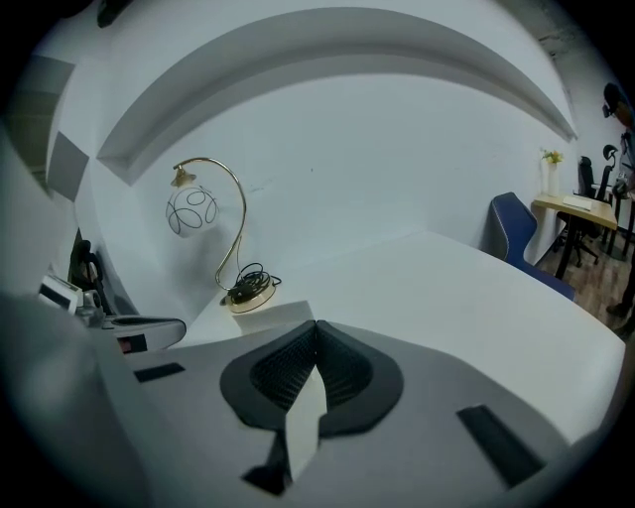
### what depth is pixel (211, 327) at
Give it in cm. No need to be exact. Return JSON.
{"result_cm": 31}

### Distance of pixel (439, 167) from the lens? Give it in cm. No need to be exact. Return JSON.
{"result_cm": 40}

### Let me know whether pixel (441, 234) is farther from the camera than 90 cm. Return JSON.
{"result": false}

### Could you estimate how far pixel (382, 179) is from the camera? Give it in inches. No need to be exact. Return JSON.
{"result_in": 16}

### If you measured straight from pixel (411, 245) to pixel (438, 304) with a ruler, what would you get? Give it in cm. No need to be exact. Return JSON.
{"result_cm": 24}

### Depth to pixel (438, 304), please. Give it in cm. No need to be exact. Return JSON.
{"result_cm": 20}

